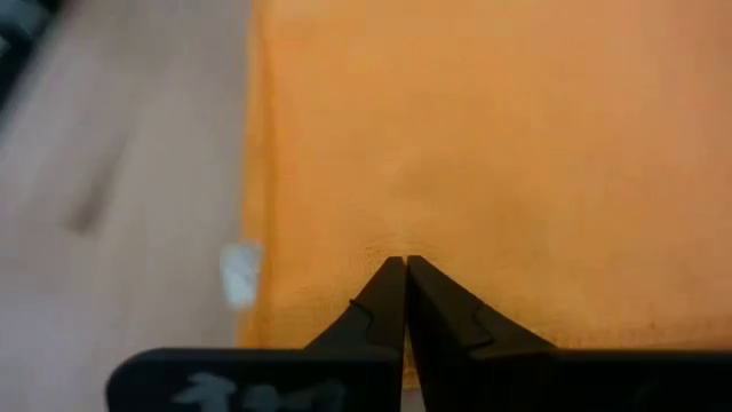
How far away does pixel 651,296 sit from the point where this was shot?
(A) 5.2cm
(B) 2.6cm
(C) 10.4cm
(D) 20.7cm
(C) 10.4cm
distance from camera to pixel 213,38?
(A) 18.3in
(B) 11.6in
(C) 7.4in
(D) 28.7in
(C) 7.4in
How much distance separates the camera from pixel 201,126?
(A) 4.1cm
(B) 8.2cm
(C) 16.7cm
(C) 16.7cm
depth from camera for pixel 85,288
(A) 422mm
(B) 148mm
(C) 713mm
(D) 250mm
(B) 148mm
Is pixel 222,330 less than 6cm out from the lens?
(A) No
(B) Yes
(A) No
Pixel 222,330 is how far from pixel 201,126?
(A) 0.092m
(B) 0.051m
(A) 0.092m
